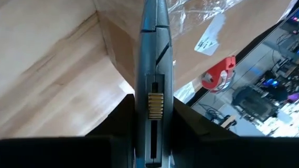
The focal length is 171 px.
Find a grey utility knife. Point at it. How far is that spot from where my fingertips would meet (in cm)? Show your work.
Where the fingertips would meet: pixel (151, 102), depth ≈ 10.9 cm
Grey utility knife: pixel (154, 42), depth ≈ 7.8 cm
Ahead = object depth - fingertip depth = 7.8 - 10.9 = -3.1 cm
Right of the fingertips ≈ -0.2 cm
Down from the fingertips ≈ -3.3 cm
Distance = sqrt(ahead^2 + right^2 + down^2) = sqrt((-3.1)^2 + (-0.2)^2 + (-3.3)^2) = 4.5 cm
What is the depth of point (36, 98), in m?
0.195
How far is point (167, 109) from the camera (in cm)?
7.9
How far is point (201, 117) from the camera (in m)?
0.074
